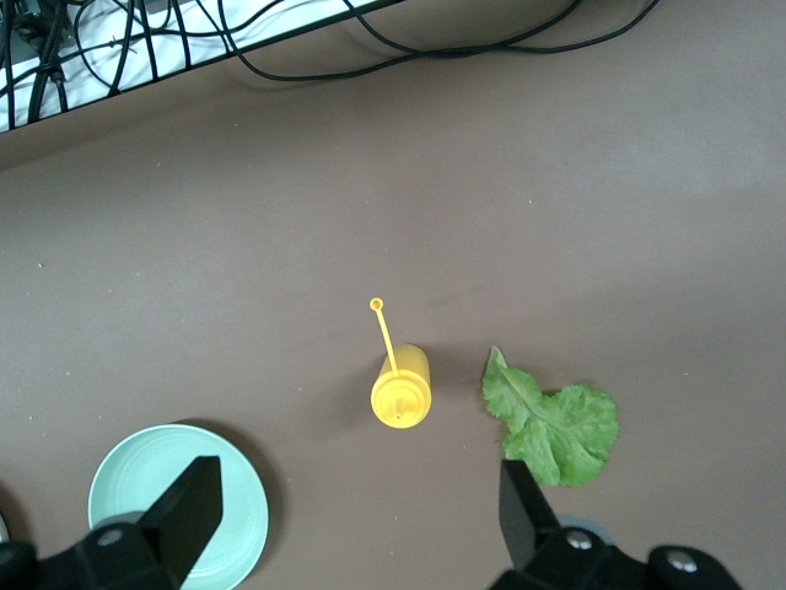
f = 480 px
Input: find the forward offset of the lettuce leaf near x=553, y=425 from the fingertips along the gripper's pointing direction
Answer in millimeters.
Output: 318 millimeters
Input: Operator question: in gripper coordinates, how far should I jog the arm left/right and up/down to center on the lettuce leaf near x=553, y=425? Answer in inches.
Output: right: 7.0 inches and down: 4.4 inches
